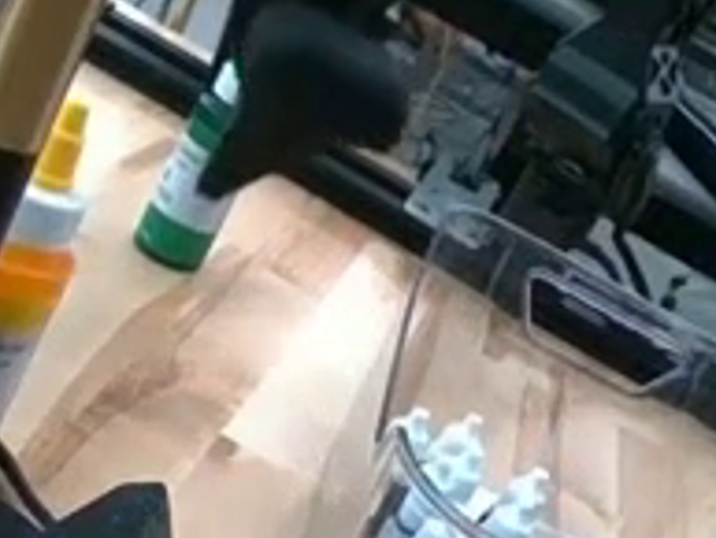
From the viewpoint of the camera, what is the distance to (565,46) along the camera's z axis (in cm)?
70.6

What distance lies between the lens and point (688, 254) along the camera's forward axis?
884 mm

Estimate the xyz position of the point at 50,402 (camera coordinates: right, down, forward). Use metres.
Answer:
(-0.109, 0.048, 0.432)

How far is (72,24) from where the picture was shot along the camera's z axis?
0.187m

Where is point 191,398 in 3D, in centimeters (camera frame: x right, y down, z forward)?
(-6.5, 5.2, 47.9)

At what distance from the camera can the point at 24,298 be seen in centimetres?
35.5

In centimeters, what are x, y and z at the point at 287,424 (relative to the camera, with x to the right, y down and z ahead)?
(-2.8, 6.5, 49.8)

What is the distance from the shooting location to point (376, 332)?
62.4 centimetres

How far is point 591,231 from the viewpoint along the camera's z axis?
0.751 metres

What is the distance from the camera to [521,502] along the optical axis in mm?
437

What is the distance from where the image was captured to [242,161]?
0.539m

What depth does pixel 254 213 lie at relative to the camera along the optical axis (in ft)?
2.258
